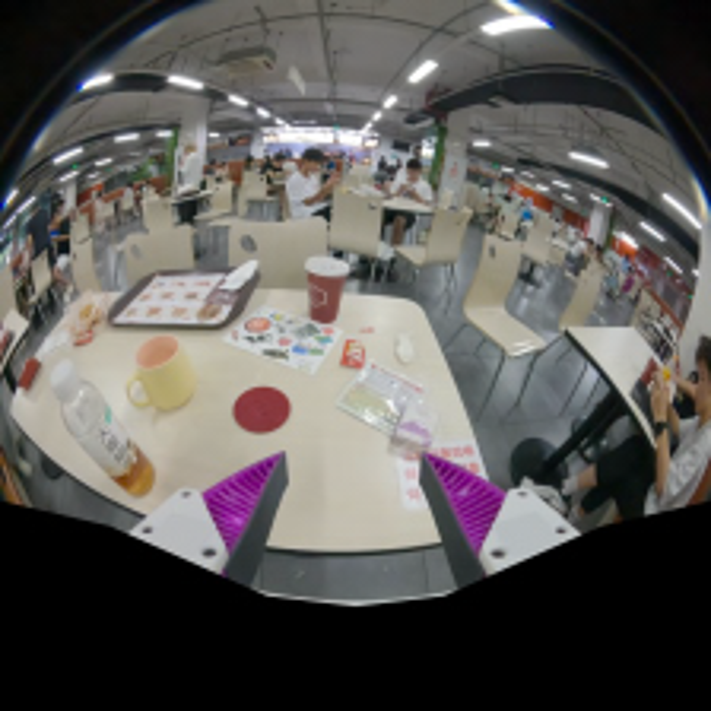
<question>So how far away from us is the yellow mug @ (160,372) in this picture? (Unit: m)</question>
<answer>0.325 m.</answer>
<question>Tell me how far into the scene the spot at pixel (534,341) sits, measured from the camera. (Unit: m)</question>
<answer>1.312 m.</answer>
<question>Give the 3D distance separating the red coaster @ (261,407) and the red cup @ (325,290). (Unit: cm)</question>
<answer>26.6 cm.</answer>
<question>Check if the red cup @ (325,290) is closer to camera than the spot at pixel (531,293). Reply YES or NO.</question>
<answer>YES.</answer>
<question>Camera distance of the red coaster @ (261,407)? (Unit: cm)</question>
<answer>40.9 cm.</answer>
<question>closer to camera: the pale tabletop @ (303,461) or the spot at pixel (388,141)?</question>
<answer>The pale tabletop @ (303,461).</answer>
